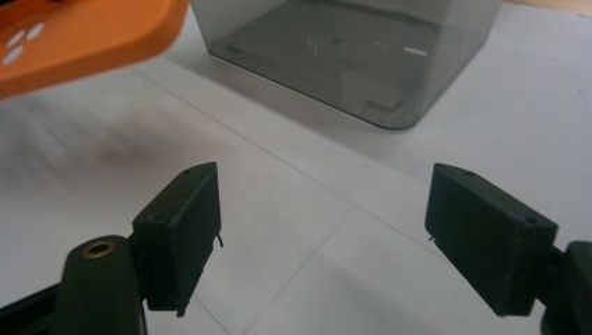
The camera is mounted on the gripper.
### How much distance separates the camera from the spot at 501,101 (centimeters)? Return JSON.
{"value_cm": 21.9}

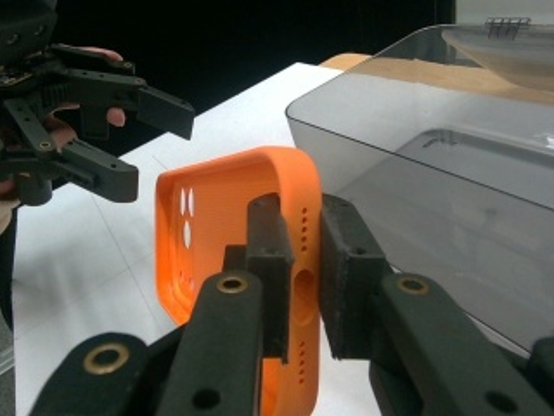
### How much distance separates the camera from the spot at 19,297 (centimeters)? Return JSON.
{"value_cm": 34.6}

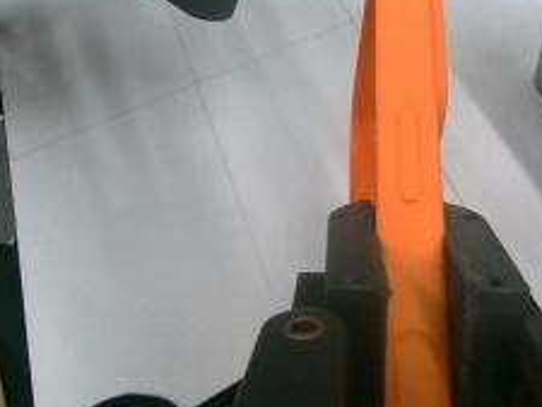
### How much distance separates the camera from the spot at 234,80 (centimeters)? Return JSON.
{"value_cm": 29.1}

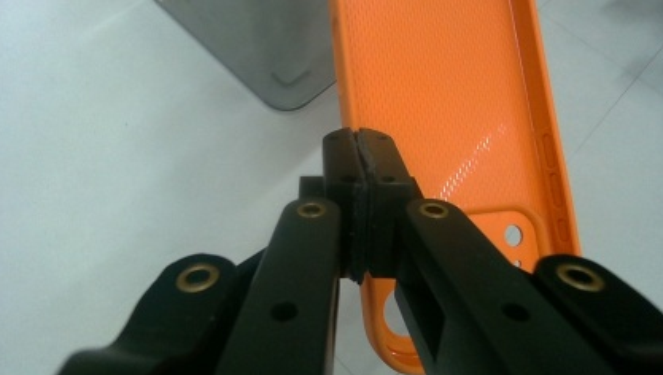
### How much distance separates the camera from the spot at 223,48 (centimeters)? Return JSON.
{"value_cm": 22.0}

